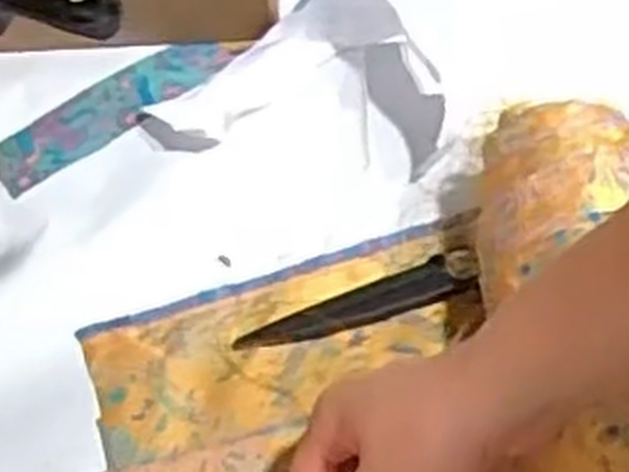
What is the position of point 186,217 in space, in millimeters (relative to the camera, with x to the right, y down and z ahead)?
(-67, -10, 624)

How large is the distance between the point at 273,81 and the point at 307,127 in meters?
0.034

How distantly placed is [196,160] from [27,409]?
156 millimetres

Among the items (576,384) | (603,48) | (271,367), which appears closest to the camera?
(576,384)

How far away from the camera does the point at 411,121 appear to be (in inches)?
25.26

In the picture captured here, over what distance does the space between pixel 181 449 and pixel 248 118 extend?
18.3cm

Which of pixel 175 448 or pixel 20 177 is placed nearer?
pixel 175 448

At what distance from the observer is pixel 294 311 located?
0.594 m

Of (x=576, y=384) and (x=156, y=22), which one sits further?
(x=156, y=22)

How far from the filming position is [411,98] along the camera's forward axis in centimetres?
64.9

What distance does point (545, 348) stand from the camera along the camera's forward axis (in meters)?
0.419

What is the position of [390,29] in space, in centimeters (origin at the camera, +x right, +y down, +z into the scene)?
(4.1, -11.2, 64.5)

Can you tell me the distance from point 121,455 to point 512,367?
226 millimetres

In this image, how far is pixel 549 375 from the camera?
424 millimetres

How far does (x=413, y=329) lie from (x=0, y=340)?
209 millimetres

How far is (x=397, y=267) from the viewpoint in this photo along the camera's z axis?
602mm

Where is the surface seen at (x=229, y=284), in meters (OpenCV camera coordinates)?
(-0.044, 0.025, 0.609)

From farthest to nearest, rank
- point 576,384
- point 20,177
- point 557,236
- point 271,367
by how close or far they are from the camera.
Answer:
point 20,177 > point 271,367 > point 557,236 > point 576,384

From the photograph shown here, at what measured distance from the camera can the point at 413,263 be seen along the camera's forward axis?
60.1 cm

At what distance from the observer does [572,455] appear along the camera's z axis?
1.584ft

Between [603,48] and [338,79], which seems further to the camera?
[603,48]

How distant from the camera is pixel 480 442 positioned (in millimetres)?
439

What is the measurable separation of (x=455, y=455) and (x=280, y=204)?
21.6 centimetres
